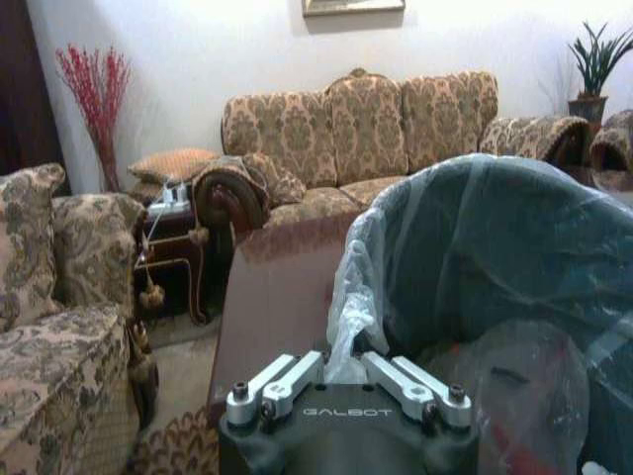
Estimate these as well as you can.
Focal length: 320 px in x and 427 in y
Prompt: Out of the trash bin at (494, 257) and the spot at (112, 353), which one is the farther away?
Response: the spot at (112, 353)

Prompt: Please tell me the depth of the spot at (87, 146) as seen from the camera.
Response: 2.36 m

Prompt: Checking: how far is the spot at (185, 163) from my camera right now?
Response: 2.04 m

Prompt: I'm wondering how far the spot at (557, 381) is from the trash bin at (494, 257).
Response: 0.08 m

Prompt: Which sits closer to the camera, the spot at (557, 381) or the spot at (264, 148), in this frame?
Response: the spot at (557, 381)

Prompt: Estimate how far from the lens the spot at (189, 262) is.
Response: 1.79 m

